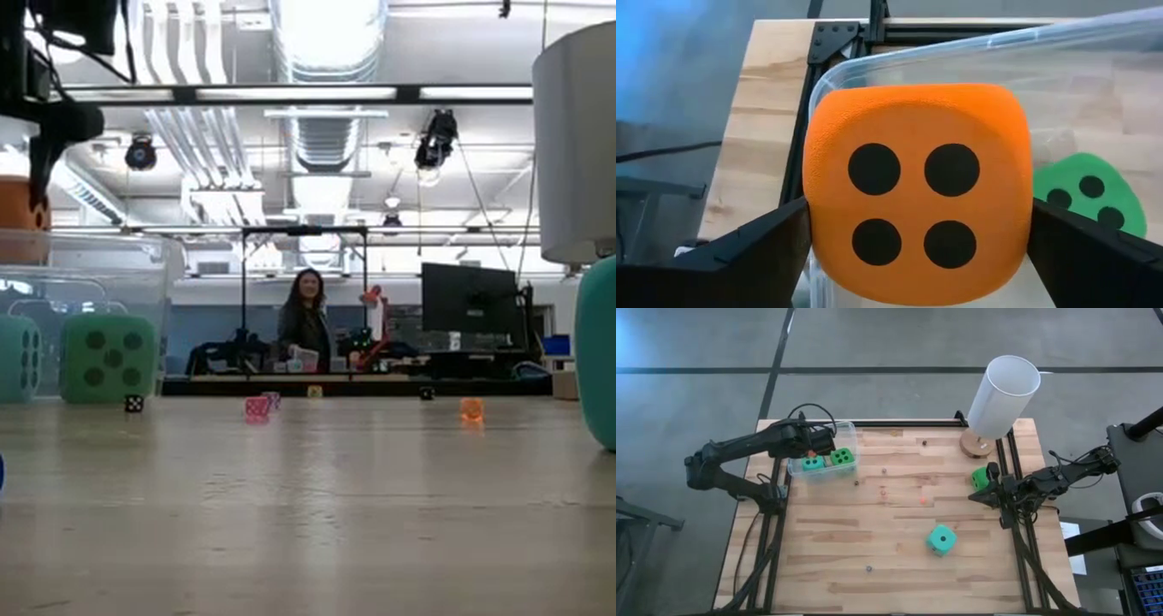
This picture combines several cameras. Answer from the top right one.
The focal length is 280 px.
### Euclidean distance, fingertips → the orange die at (917,192)? (Unit: cm) Just the number.
2.3

